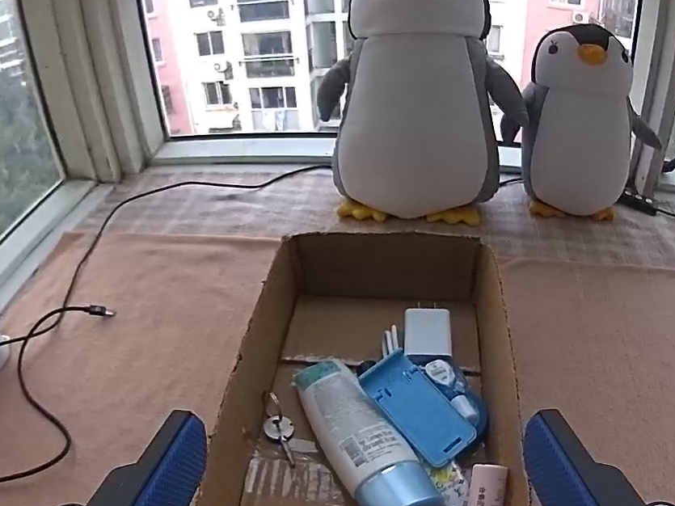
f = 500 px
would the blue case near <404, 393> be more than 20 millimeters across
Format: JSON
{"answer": true}
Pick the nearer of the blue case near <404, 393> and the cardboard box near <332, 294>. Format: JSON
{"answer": "blue case"}
